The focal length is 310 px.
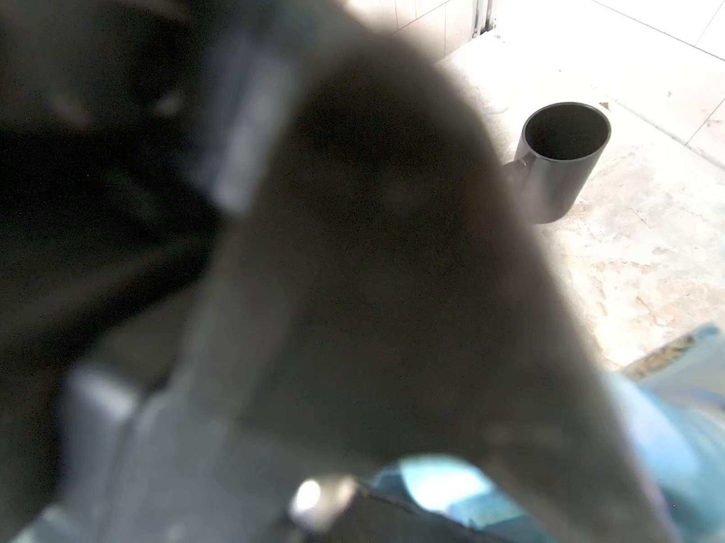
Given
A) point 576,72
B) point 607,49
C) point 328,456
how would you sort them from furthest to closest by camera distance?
point 576,72 → point 607,49 → point 328,456

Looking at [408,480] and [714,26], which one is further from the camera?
[714,26]

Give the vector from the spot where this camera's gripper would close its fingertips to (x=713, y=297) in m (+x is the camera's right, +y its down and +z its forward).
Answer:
(0.360, -0.031, 0.226)

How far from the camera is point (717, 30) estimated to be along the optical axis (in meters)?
0.360

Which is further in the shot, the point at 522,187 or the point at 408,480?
the point at 522,187

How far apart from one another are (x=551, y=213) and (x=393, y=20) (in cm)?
43.2

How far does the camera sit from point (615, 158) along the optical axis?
1.360 feet

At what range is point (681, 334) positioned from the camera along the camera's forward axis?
307 millimetres

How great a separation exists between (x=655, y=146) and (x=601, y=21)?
0.618 feet

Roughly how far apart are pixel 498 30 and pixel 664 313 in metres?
0.557

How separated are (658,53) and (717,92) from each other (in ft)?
0.268

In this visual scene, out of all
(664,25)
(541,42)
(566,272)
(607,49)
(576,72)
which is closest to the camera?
(566,272)

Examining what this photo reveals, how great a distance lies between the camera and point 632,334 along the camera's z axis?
317 mm

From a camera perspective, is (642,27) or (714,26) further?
(642,27)

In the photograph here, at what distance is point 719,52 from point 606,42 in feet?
0.434

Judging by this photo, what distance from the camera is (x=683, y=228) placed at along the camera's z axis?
35.5 centimetres

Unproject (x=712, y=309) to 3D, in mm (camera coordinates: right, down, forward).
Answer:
(352, 36, 312)

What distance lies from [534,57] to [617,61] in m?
0.120

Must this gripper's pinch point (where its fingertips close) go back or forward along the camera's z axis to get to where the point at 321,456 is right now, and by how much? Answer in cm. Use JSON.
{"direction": "back", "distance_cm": 5.7}

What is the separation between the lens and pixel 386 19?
560mm

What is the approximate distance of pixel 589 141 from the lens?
34.5cm

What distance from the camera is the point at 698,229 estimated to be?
35.1cm

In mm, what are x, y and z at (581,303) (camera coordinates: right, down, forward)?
(242, 35, 340)

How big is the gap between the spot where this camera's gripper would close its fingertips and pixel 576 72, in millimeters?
649

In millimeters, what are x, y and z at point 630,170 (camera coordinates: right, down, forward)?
(338, -118, 401)

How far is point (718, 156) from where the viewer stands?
1.311 ft
